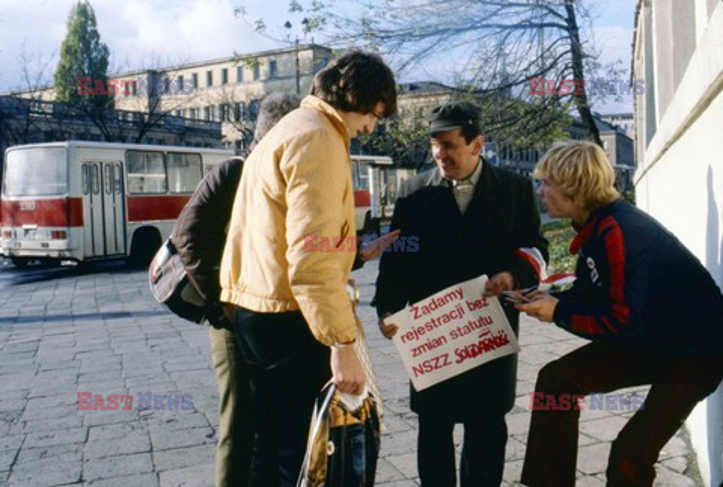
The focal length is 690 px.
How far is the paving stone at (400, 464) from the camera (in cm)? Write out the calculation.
Endpoints: (384, 457), (416, 457)
True size ~ 17.8 cm
Size in the image = 416 - 384 = 32 px
Depth = focal length * true size / size in the image = 690 * 17.8 / 32 = 383.8 cm
